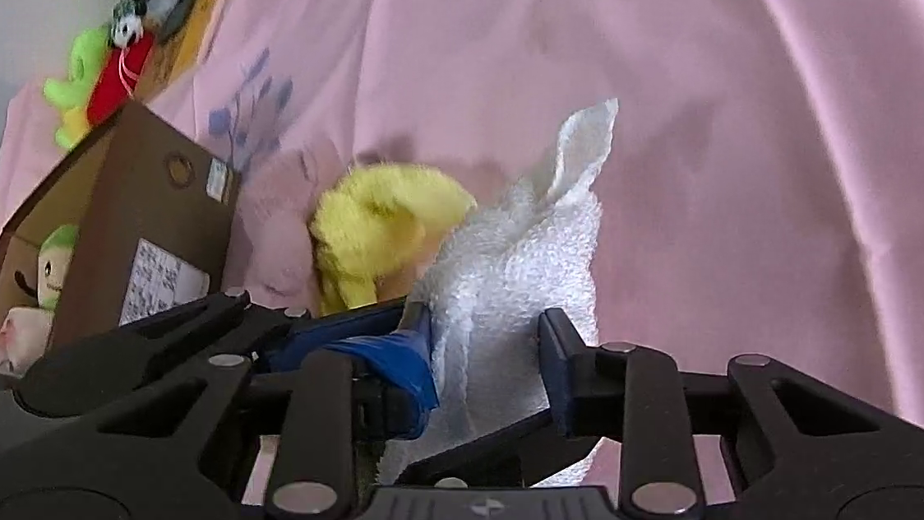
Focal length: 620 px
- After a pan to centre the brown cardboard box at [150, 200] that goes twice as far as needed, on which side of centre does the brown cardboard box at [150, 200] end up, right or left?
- right
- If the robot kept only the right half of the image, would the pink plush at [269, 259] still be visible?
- no
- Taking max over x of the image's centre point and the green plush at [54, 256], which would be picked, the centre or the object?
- the centre
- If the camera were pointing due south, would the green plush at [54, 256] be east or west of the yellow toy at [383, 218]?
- east
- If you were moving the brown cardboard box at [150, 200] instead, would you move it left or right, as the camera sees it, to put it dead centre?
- right
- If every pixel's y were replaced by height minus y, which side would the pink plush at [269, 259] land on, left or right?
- left
